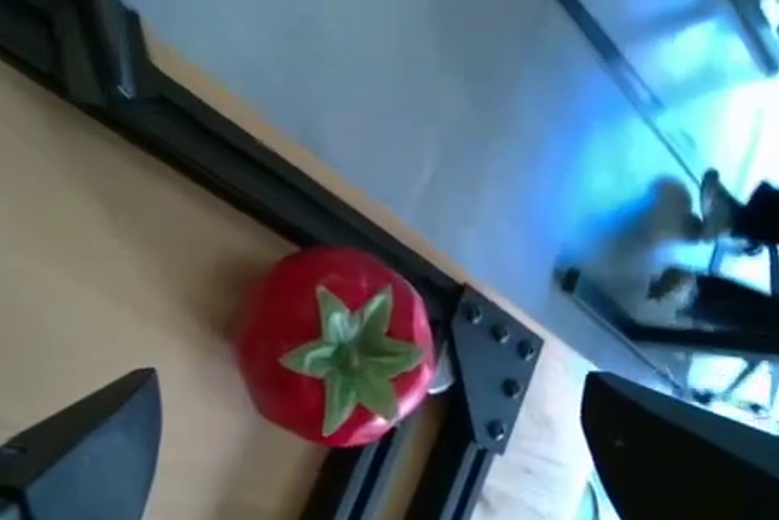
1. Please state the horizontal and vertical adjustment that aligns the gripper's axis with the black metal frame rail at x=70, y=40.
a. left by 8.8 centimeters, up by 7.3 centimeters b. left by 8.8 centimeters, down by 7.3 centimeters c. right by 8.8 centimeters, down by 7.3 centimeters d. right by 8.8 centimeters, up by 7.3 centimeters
a
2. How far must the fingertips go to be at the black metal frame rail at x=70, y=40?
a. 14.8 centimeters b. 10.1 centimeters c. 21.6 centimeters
a
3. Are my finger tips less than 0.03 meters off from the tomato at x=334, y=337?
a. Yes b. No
b
